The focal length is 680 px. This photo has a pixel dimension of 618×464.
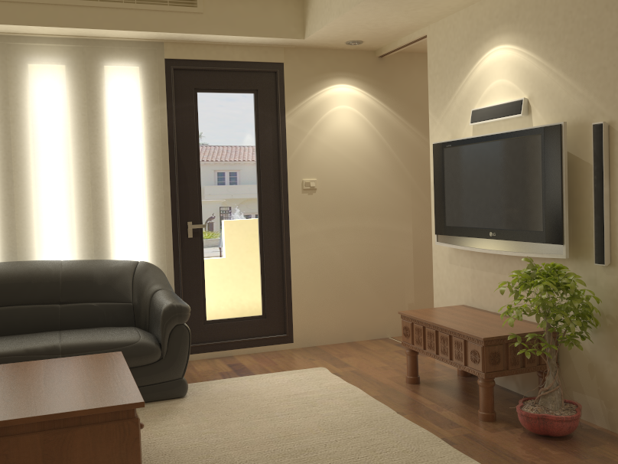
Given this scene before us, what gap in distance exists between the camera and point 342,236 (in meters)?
6.04

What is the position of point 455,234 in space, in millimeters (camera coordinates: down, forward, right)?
(18, 4812, 1036)

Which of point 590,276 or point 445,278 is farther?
point 445,278

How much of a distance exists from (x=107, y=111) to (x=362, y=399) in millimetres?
2923

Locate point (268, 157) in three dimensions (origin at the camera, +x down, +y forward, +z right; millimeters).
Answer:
(-639, 5795, -344)

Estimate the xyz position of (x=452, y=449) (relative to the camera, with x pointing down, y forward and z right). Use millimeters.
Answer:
(1117, 3503, 736)

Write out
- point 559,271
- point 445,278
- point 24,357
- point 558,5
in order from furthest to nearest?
point 445,278 > point 24,357 > point 558,5 > point 559,271

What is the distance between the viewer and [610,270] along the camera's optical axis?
3642 mm

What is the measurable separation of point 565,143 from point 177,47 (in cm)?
316

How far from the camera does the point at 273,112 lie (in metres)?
5.79

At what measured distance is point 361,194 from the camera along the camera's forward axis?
609 centimetres

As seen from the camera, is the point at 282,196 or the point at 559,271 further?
the point at 282,196

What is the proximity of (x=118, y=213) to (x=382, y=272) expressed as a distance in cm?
240

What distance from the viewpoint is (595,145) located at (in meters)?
3.64

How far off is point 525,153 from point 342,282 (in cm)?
242

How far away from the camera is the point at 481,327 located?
13.6 ft

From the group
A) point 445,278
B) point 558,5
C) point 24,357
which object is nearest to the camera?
point 558,5

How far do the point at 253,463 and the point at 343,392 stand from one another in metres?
1.27

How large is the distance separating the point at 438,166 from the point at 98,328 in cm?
269

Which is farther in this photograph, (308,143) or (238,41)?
(308,143)

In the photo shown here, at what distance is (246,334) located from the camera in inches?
228

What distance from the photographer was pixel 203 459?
3.48 m

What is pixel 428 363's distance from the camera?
5273 mm
